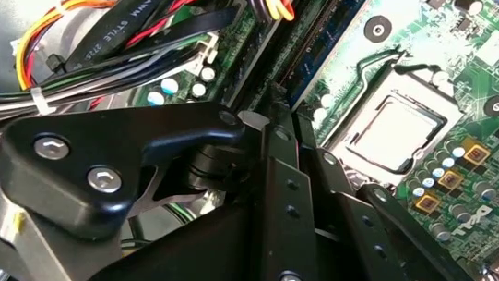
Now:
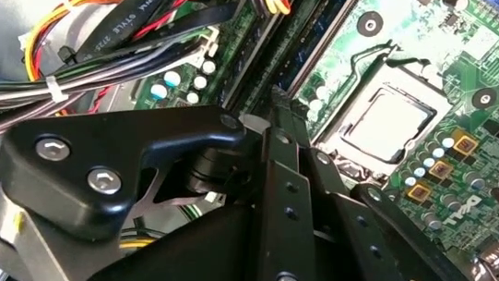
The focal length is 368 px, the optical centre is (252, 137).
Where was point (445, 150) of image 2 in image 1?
[455, 159]
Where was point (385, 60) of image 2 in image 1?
[393, 66]
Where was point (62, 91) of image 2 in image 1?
[48, 104]
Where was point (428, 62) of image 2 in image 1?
[438, 68]
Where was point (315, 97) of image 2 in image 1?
[320, 105]
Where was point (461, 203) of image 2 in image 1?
[471, 214]
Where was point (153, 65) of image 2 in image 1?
[148, 73]
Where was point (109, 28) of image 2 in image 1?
[99, 35]
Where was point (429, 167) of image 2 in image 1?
[438, 177]
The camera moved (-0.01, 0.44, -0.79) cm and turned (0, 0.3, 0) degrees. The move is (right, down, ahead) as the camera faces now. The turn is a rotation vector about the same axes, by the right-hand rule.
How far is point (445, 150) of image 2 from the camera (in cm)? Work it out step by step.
In image 1: (455, 159)
Lens distortion: small
With the camera's turn undone = (455, 159) rotated by (0, -0.3, 0) degrees = (452, 159)
Shift in y = 159 - 150 = 9 px, too small to triangulate
Depth by eye ≈ 19.8 cm
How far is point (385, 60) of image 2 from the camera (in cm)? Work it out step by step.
In image 1: (393, 66)
Lens distortion: small
With the camera's turn undone = (393, 66) rotated by (0, -0.3, 0) degrees = (391, 66)
Shift in x = 391 - 385 = 6 px, too small to triangulate
Depth by eye ≈ 17.2 cm
